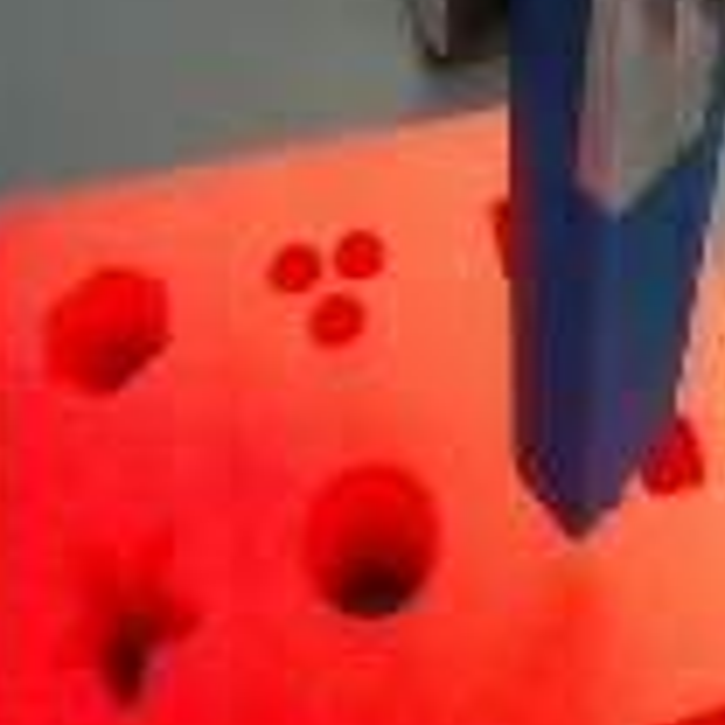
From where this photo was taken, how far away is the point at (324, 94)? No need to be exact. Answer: 18 in
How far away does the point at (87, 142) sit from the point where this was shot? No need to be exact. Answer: 17 in
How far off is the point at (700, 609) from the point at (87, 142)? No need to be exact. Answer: 11 in
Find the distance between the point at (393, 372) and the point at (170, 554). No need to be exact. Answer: 3 in
